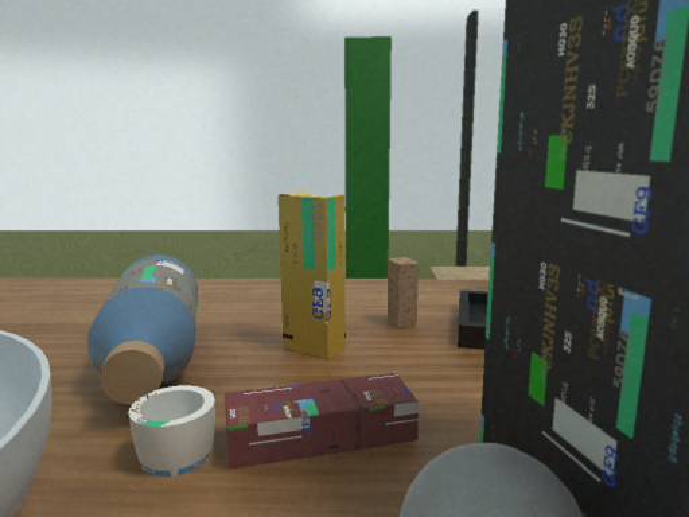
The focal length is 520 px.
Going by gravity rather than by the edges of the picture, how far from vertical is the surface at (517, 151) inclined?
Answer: 0°
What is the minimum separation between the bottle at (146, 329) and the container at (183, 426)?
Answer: 0.010 m
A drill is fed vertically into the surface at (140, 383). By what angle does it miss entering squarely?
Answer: 90°
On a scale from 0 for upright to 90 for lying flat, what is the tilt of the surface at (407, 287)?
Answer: 0°
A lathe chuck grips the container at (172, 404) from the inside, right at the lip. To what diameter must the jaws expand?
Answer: 0.029 m
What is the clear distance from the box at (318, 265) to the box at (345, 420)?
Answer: 0.074 m
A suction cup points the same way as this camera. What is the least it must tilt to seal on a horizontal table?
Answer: 77°
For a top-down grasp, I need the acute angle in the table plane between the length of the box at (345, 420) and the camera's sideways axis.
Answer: 14°
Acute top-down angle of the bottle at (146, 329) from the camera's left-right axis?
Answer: 76°
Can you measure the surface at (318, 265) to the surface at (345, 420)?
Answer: 0.123 m
